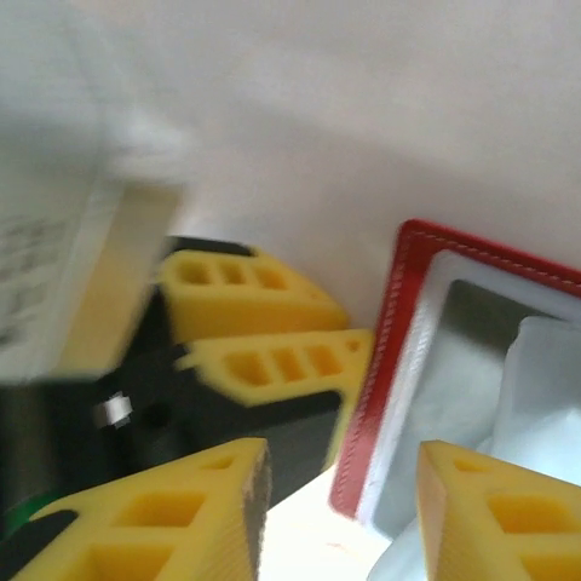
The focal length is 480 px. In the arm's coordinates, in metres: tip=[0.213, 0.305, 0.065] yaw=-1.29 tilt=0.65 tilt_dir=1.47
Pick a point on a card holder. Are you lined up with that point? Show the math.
Card holder: pixel (403, 316)
Spot straight below the gripper: (452, 370)
Gap right in the image ≈ -0.016 m
Gap up in the image ≈ 0.013 m
Image right, in the arm's axes = (cos(yaw), sin(yaw)) = (cos(-1.29), sin(-1.29)) = (0.277, -0.961)
Image up, in the arm's axes = (-sin(yaw), cos(yaw)) = (0.961, 0.277)
Move = gap right × image right + gap up × image up = -0.016 × (0.277, -0.961) + 0.013 × (0.961, 0.277) = (0.008, 0.019) m
Target = tip + move = (0.213, 0.305) + (0.008, 0.019) = (0.221, 0.324) m
Distance to move = √(0.008² + 0.019²) = 0.021 m
Lined up (within 0.02 m)? 0.021 ≥ 0.02, so no
